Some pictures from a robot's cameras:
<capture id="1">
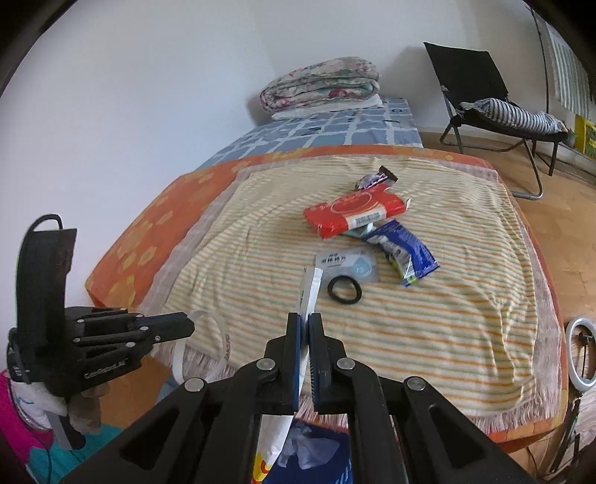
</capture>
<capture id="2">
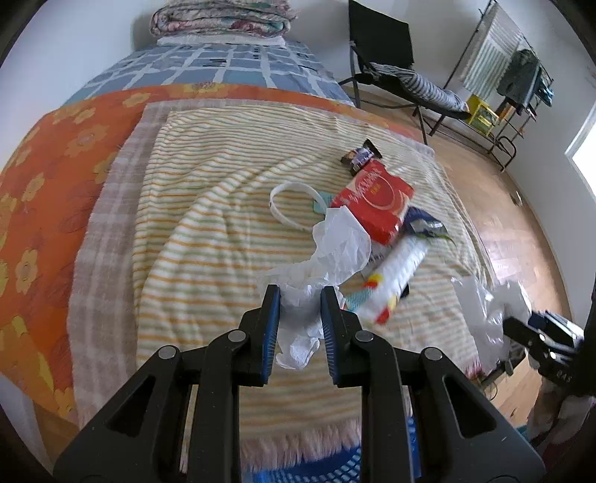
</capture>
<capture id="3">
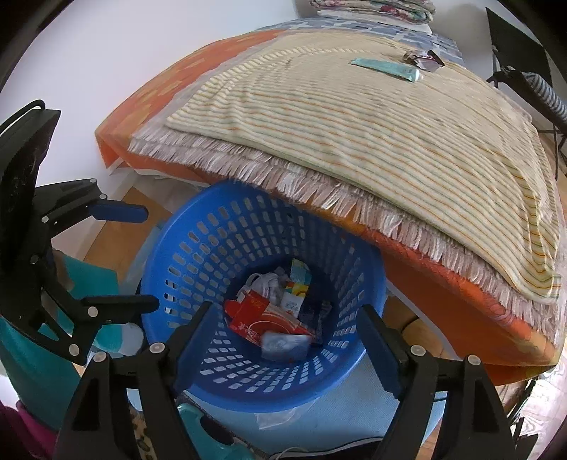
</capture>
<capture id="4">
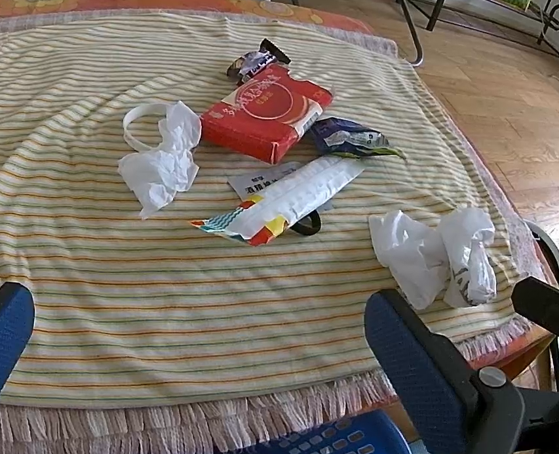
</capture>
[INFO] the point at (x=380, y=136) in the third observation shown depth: 16.2 cm
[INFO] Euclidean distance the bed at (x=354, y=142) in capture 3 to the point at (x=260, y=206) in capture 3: 16.1 cm
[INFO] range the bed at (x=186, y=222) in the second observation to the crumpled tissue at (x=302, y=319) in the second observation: 15.6 cm
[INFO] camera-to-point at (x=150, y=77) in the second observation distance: 46.6 cm
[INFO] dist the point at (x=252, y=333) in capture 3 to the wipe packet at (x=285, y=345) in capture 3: 6.0 cm
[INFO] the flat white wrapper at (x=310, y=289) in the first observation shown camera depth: 12.3 cm
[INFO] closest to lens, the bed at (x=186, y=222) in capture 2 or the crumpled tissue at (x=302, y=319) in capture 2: The crumpled tissue
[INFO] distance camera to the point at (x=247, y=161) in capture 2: 28.4 cm
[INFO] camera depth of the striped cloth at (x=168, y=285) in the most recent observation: 26.5 cm
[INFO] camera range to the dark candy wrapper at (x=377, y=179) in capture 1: 36.9 cm
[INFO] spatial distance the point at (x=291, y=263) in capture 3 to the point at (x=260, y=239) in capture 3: 8.2 cm
